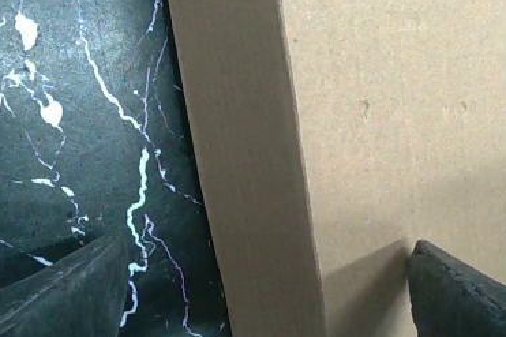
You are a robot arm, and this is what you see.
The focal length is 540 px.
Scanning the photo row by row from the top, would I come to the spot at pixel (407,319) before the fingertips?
no

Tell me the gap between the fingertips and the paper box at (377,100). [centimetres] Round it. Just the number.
5

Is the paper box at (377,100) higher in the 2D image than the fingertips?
yes

